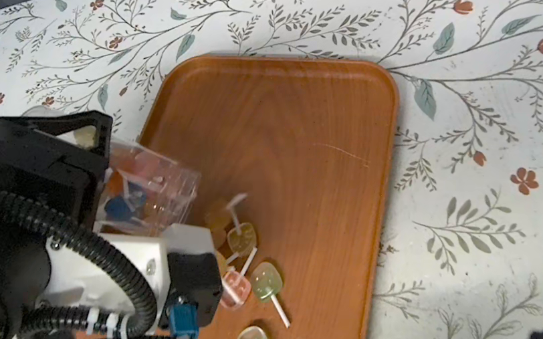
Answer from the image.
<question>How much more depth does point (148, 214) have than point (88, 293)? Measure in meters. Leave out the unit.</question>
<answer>0.071</answer>
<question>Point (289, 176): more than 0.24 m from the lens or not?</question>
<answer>Yes</answer>
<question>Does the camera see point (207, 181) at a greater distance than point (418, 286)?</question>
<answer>Yes</answer>
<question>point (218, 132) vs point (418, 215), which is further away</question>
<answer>point (218, 132)</answer>
